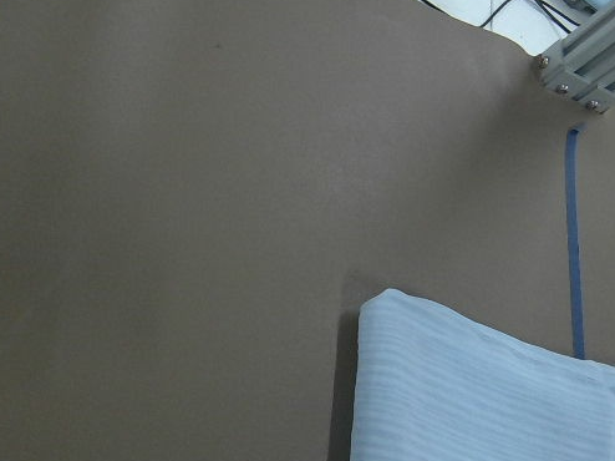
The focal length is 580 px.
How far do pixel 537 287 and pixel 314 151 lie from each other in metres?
0.175

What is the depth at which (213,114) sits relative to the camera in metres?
0.332

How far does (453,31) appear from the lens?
1.465ft

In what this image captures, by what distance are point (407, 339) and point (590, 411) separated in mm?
140

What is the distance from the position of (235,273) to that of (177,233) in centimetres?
3.6

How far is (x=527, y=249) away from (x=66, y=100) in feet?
0.985

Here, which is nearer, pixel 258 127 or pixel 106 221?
pixel 106 221

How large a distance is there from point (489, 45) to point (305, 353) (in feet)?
0.976

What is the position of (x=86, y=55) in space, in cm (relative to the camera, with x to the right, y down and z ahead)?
(-11.8, -9.4, 31.3)

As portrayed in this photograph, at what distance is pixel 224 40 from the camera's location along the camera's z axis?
1.164 ft

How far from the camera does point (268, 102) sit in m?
0.351

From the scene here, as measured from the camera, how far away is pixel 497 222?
39.3 centimetres

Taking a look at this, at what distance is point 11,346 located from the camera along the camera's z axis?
9.75 inches

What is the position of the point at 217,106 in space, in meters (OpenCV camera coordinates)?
(-0.052, -0.071, 0.336)

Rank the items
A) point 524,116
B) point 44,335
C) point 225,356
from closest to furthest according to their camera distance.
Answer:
point 44,335 → point 225,356 → point 524,116

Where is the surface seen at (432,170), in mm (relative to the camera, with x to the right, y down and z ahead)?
(83, -40, 386)

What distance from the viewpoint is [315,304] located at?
315 millimetres

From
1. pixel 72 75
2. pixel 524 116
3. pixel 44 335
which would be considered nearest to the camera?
pixel 44 335

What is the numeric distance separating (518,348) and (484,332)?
27 millimetres

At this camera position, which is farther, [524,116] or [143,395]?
[524,116]

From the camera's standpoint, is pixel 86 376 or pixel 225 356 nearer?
pixel 86 376

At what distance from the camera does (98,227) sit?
28.2cm

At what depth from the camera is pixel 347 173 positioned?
1.169 feet
